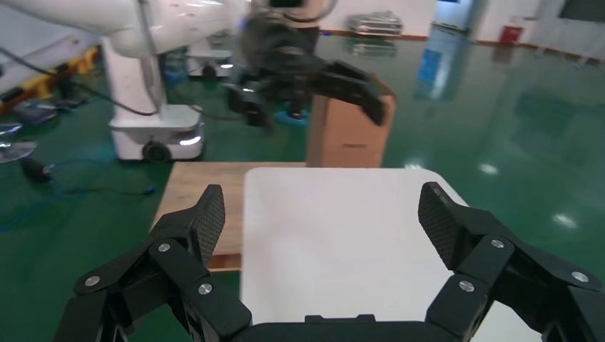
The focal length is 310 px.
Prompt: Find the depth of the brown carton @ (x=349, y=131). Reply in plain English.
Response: The brown carton @ (x=349, y=131) appears at a camera distance of 4.1 ft.

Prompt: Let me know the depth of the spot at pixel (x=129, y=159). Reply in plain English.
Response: The estimated depth of the spot at pixel (x=129, y=159) from the camera is 7.2 ft.

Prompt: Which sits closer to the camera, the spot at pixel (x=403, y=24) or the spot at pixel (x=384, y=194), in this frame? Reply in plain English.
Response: Looking at the spot at pixel (x=403, y=24) and the spot at pixel (x=384, y=194), what sits nearer the lens is the spot at pixel (x=384, y=194).

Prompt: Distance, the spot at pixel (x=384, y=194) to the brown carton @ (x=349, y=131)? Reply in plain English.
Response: distance from the spot at pixel (x=384, y=194) to the brown carton @ (x=349, y=131) is roughly 1.6 ft

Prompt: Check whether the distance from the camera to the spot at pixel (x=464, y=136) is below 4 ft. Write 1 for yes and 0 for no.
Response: 0

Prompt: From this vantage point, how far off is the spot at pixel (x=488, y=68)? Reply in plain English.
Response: From the viewpoint of this photo, the spot at pixel (x=488, y=68) is 14.9 ft away.

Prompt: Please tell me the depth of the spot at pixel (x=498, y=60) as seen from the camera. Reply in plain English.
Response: Along the camera's viewing axis, the spot at pixel (x=498, y=60) is 16.3 ft out.

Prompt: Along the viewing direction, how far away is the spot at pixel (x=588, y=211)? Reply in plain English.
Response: From the lens, the spot at pixel (x=588, y=211) is about 6.3 ft away.

